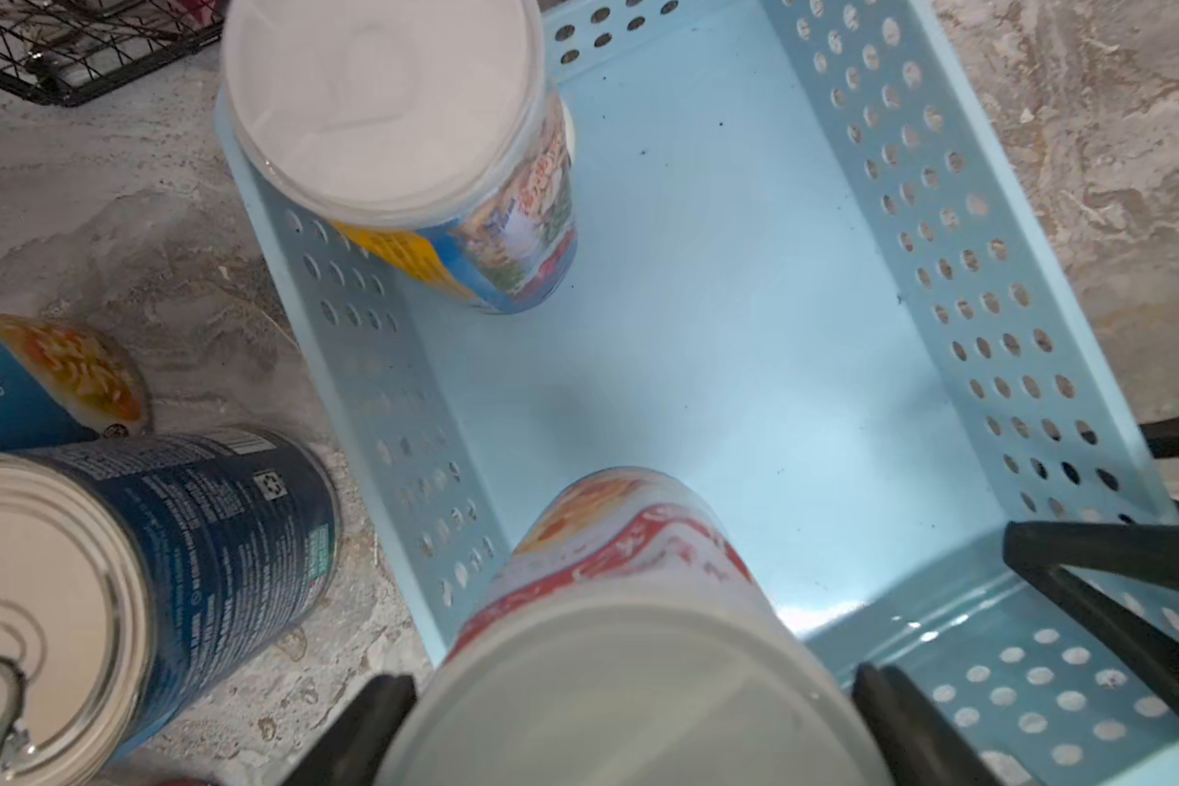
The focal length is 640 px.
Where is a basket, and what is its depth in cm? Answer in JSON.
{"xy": [812, 329], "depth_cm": 27.0}
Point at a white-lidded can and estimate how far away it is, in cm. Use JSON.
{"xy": [398, 111], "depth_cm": 12.6}
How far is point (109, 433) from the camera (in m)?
0.244
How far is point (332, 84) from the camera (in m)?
0.126
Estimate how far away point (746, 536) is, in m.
0.265
